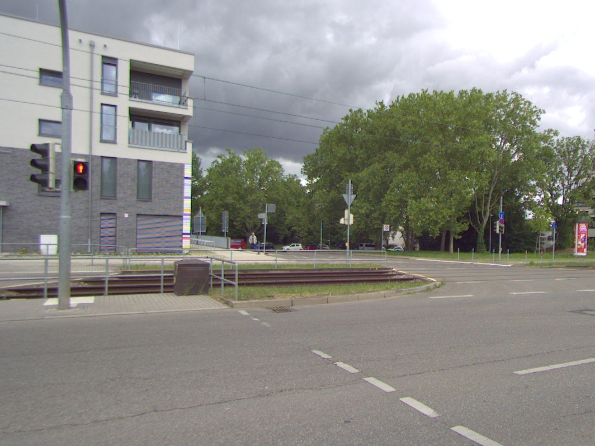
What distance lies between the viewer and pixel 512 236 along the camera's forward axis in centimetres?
5752

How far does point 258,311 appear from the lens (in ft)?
28.8

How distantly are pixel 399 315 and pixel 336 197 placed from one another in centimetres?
5001

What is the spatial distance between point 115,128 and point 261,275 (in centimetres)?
1719

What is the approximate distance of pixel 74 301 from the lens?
9600mm

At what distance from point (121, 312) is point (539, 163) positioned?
2023 inches

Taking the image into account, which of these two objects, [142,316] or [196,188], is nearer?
[142,316]

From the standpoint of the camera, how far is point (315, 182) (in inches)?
2522

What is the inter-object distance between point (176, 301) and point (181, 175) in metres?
22.5

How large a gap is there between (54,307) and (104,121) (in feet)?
76.7

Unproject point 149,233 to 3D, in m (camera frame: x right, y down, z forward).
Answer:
(-9.61, 0.70, 30.70)

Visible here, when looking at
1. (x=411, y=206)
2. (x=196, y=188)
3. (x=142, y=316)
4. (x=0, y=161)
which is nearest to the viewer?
(x=142, y=316)

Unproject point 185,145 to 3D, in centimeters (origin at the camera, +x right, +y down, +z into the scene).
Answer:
(-746, -502, 3135)

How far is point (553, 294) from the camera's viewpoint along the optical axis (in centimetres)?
1154

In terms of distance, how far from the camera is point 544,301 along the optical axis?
10114 millimetres

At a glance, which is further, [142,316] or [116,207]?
[116,207]

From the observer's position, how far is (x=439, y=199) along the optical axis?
136ft

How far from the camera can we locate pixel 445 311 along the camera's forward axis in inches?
343

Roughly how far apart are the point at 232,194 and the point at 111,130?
44631 mm

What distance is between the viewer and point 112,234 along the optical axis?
29836 millimetres

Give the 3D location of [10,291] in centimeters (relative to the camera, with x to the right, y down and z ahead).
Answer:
(-742, 175, 1256)

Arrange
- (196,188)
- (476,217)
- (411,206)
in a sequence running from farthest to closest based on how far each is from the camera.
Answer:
(196,188)
(476,217)
(411,206)
